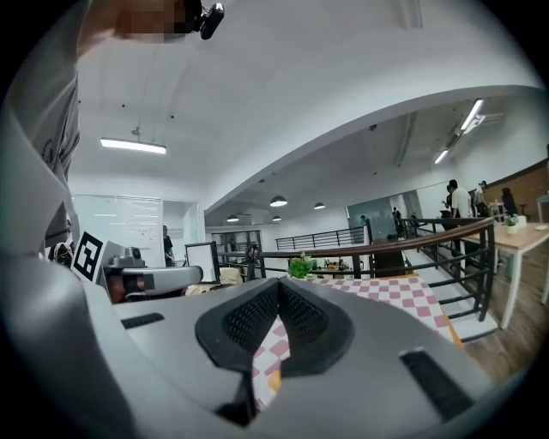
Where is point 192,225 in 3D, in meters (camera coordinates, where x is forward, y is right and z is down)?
(3.103, -2.278, 0.225)

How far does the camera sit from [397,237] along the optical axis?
16.825ft

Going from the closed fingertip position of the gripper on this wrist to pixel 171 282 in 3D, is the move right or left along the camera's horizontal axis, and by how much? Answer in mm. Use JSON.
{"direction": "left", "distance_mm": 112}

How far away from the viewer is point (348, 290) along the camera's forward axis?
0.765 metres

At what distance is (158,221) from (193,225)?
90.4 centimetres

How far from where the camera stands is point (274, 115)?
5.404ft

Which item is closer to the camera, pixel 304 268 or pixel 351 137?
pixel 304 268

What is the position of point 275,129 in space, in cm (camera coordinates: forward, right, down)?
(162.0, -2.6, -123.6)

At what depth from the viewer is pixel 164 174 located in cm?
258.9

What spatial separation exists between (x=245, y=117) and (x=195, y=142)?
1.516 meters

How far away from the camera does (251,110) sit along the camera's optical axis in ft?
6.686

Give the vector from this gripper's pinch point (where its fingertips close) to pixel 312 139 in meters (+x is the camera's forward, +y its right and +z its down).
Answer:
(1.126, 0.379, -0.877)

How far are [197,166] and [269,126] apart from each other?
2.658 metres

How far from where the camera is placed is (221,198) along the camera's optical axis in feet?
8.569

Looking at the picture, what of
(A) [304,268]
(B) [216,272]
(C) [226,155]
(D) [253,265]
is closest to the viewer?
(A) [304,268]

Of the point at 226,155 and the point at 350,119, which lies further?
the point at 226,155

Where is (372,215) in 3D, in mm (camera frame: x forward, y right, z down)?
(5583, 4713, -52)

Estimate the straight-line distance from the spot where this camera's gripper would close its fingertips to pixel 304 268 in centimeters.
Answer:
89.6

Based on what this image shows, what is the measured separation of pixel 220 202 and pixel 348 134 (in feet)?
9.047

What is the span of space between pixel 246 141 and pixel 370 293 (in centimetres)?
260.5

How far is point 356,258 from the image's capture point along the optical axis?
1042mm

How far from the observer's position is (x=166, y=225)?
2.644 m

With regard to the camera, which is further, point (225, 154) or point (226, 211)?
point (226, 211)

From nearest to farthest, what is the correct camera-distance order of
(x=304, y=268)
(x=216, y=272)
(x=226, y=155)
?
(x=304, y=268)
(x=216, y=272)
(x=226, y=155)

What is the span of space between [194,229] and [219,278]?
97.21 inches

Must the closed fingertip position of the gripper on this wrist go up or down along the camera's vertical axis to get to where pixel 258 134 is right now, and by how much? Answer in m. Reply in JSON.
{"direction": "up", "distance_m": 1.391}

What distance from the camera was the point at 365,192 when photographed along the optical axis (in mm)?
5191
